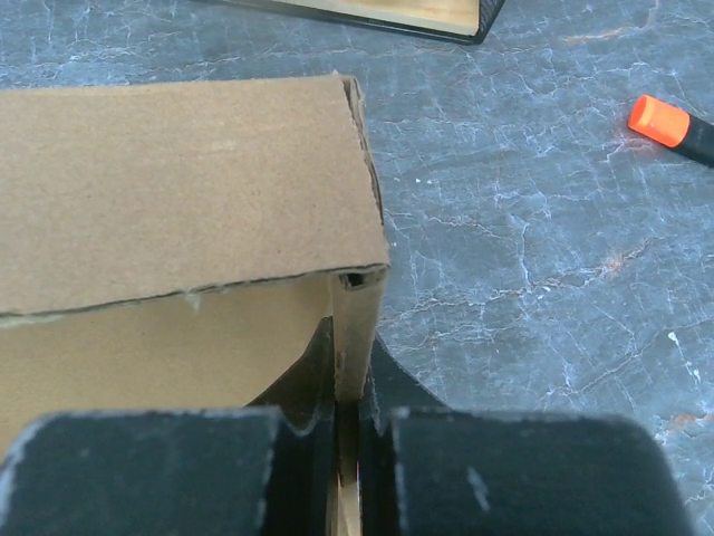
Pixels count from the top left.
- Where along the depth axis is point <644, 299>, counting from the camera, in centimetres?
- About 27.0 cm
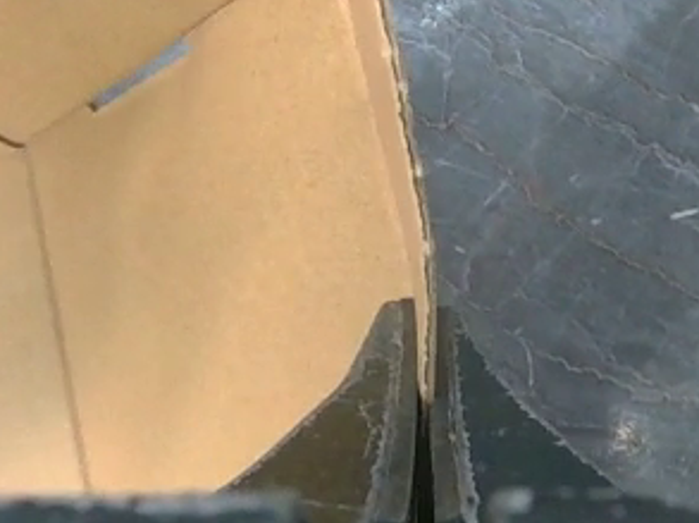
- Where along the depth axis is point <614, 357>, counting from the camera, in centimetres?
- About 27.0 cm
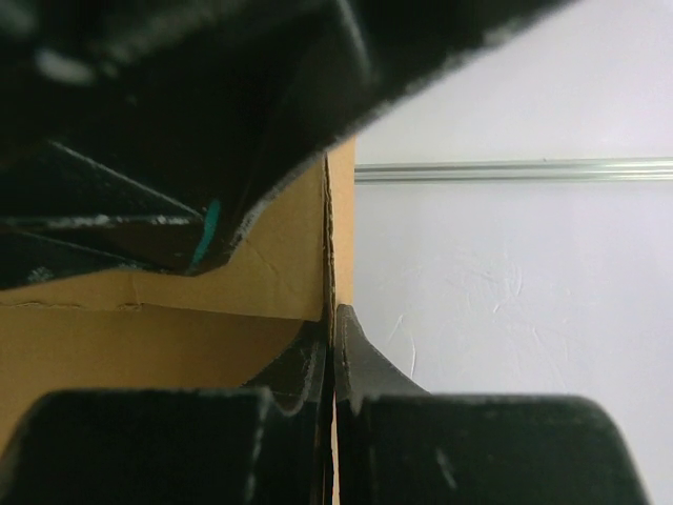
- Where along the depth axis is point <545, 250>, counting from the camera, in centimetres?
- About 67.4 cm
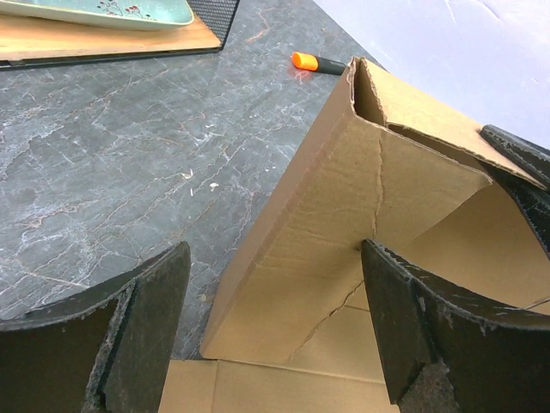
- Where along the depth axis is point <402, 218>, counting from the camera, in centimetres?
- About 13.3 cm
